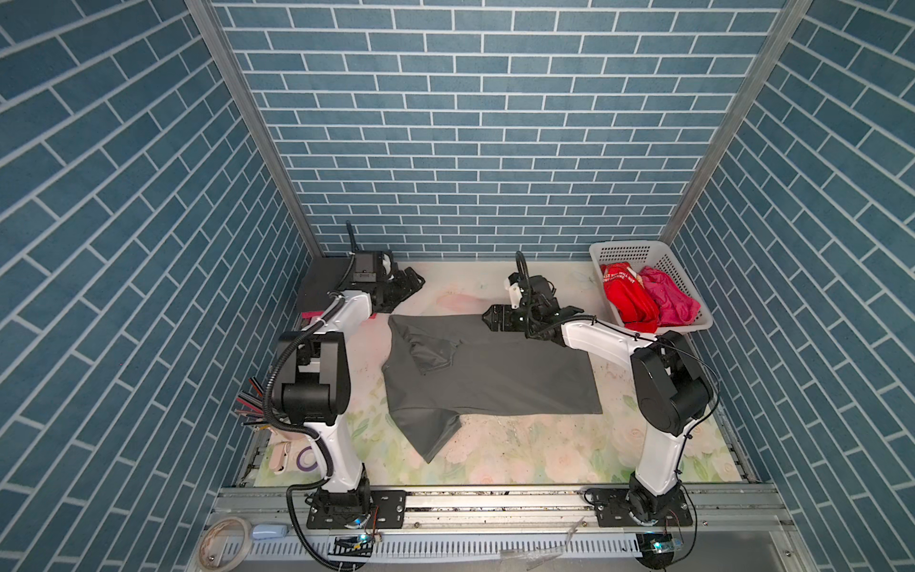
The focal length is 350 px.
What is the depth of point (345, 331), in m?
0.60
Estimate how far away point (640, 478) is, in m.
0.66
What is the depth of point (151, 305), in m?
0.61
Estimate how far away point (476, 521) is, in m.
0.74
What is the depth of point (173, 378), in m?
0.65
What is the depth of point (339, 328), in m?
0.57
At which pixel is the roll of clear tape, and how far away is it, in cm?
(224, 543), 71.7 cm
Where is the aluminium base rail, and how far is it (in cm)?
(228, 509), 76.1 cm
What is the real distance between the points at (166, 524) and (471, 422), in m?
0.61
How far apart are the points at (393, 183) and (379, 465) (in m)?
0.76
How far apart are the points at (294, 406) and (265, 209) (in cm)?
66.0
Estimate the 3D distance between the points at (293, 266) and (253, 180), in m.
0.29
